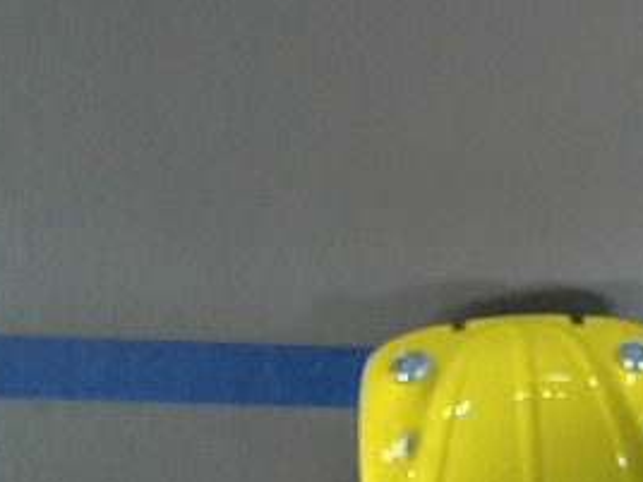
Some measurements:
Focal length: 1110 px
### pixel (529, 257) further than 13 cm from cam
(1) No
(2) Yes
(2) Yes

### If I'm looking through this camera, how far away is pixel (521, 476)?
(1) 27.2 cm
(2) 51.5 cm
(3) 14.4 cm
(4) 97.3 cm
(3) 14.4 cm

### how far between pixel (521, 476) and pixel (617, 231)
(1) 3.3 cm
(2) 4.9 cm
(2) 4.9 cm

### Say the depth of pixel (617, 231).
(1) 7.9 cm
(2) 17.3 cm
(2) 17.3 cm

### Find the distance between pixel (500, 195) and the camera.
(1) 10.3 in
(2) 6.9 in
(2) 6.9 in

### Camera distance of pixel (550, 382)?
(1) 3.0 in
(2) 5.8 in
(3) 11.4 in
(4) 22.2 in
(2) 5.8 in

